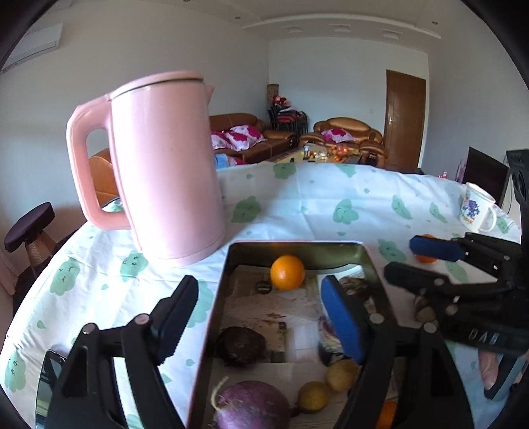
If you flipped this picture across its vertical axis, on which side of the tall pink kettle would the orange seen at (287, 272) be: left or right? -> left
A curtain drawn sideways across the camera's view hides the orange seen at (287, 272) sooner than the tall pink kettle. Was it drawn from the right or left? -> right
